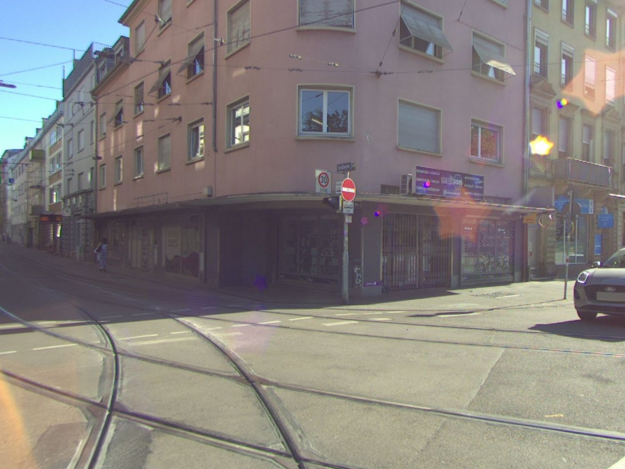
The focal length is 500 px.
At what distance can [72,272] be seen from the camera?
886 inches

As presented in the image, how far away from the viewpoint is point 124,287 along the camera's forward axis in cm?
1567

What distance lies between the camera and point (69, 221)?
4082 centimetres

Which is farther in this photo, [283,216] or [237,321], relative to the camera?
[283,216]

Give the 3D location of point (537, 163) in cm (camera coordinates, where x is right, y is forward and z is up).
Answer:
(963, 2120, 291)

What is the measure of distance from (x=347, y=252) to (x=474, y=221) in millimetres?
9207

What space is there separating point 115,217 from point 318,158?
18375mm

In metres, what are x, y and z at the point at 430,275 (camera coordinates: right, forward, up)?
(4.11, 17.16, -1.36)

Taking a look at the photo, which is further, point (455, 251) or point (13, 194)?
point (13, 194)

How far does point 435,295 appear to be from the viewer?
14332 mm

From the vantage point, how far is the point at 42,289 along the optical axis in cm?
1475

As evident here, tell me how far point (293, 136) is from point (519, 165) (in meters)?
10.5

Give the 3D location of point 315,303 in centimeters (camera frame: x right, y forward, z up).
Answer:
(8, 1249, -166)

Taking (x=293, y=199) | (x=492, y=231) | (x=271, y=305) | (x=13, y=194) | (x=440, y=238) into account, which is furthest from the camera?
(x=13, y=194)

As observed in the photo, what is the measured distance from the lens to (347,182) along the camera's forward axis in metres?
13.1

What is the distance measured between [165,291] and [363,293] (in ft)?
18.8

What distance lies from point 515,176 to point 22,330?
1810 centimetres

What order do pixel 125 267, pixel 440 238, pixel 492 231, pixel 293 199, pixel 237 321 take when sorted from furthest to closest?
pixel 125 267 → pixel 492 231 → pixel 440 238 → pixel 293 199 → pixel 237 321

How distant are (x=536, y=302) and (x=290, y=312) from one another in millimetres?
6824

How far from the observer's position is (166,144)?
2253 centimetres

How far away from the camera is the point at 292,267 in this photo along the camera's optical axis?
17.9 meters

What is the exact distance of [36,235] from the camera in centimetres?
5746

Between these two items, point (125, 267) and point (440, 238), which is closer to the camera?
point (440, 238)
